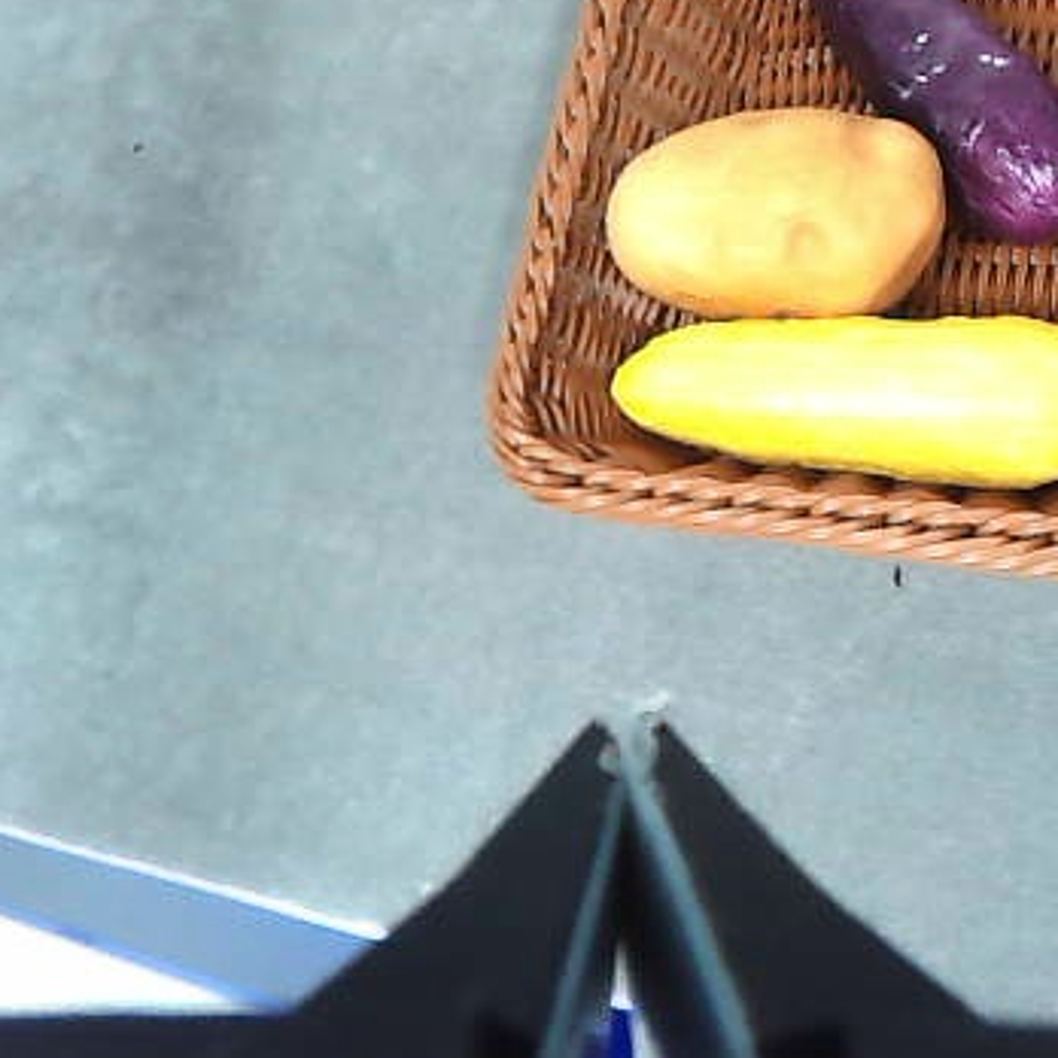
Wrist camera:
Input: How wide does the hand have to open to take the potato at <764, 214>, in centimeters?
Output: Approximately 5.4cm.
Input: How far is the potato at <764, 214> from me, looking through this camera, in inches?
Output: I'd estimate 14.1in.
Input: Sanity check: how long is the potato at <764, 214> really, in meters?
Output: Around 0.090m, longest side.
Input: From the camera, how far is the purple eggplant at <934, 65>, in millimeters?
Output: The camera is 372mm from the purple eggplant at <934, 65>.
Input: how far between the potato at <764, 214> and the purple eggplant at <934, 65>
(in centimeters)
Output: Best guess: 6.5cm.
